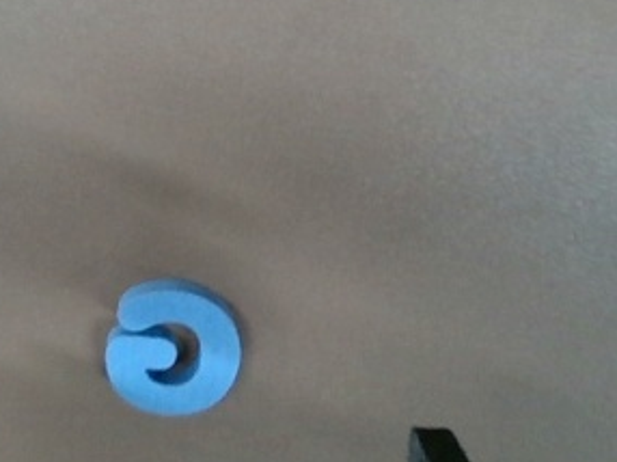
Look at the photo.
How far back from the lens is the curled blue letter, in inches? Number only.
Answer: 8
